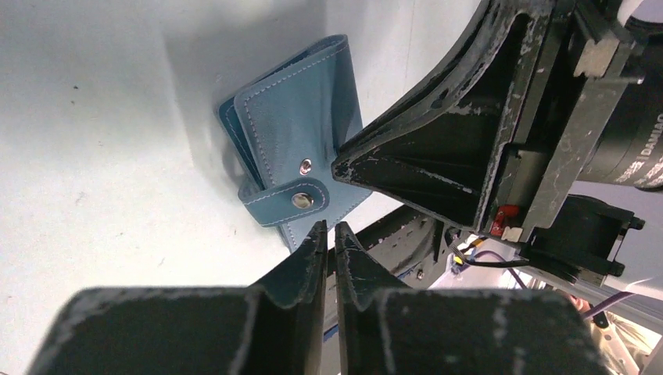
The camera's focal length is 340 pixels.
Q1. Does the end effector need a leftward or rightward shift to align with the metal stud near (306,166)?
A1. Pretty sure it's left.

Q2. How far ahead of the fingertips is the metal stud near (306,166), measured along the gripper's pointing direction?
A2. That'd be 3.7 centimeters.

